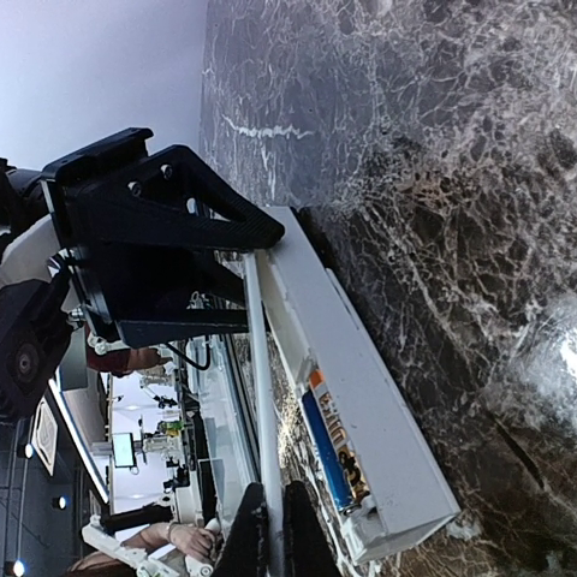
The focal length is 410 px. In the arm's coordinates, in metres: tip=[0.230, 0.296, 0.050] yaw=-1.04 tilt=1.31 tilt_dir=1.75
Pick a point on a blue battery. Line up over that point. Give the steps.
Blue battery: pixel (337, 481)
Spot straight below the gripper: (329, 488)
Error right in the image: about 0.002 m
Error up in the image: about 0.003 m
Image right, in the arm's axes = (cos(yaw), sin(yaw)) = (cos(-1.04), sin(-1.04)) = (0.506, -0.862)
Image up, in the arm's axes = (-sin(yaw), cos(yaw)) = (0.862, 0.506)
Move = error right * image right + error up * image up = 0.002 * (0.506, -0.862) + 0.003 * (0.862, 0.506) = (0.004, 0.000) m
Goal = tip + move = (0.230, 0.296) + (0.004, 0.000) = (0.234, 0.296) m
Length of the move = sqrt(0.004^2 + 0.000^2) = 0.004 m
Already lined up (within 0.02 m)? 0.004 < 0.02, so yes
